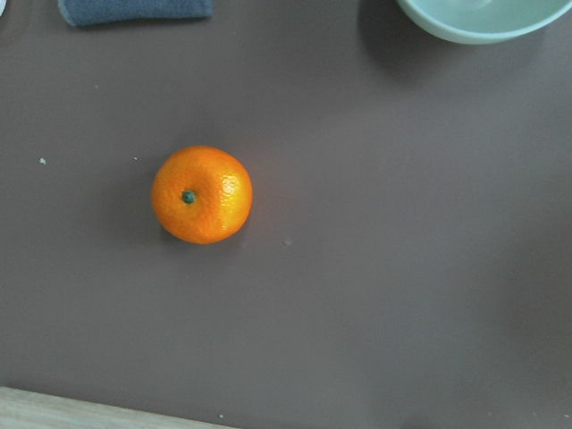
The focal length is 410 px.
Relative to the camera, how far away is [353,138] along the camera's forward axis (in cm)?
31.3

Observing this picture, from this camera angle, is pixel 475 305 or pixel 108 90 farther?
pixel 108 90

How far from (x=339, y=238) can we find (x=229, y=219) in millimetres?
91

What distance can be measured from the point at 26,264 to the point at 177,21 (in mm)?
238

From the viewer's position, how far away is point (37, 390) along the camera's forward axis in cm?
35.0

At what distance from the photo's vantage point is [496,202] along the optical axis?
0.993ft

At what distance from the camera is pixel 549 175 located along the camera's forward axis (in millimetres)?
298

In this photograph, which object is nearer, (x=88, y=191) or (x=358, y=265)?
(x=358, y=265)

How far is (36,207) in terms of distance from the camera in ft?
1.13

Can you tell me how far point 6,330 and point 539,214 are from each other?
438mm

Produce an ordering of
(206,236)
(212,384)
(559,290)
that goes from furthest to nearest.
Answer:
(212,384) > (559,290) > (206,236)

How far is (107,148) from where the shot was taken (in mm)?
336

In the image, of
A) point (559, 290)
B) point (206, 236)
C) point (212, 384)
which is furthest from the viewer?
point (212, 384)

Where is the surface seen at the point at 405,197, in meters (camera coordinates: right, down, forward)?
(0.089, -0.011, 0.310)

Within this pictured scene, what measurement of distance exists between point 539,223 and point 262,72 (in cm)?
23.4

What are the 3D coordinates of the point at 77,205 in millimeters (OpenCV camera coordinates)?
(-173, -7, 341)

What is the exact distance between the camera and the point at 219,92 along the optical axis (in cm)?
32.4

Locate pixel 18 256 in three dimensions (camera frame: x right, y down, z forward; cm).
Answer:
(-22.8, 3.7, 34.9)

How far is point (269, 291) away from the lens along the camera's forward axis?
32.5 centimetres

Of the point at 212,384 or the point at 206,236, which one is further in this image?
the point at 212,384

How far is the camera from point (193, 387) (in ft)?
1.09

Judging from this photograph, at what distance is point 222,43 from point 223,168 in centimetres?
11.4

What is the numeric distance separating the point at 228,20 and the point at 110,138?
5.24 inches
